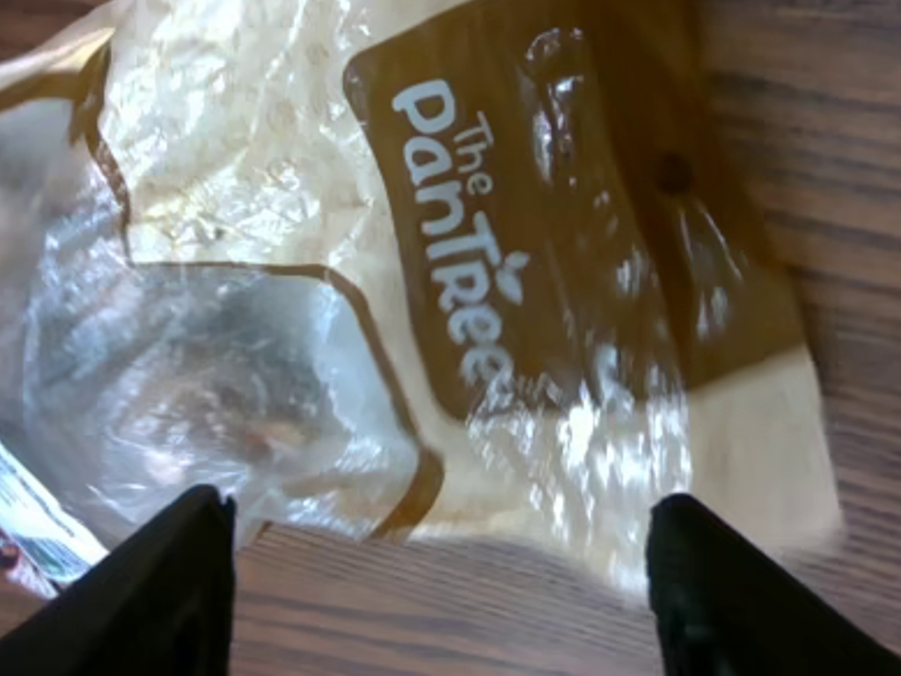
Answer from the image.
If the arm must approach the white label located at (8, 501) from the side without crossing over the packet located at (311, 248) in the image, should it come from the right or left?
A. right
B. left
B. left
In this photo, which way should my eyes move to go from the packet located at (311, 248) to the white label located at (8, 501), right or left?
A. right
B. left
B. left
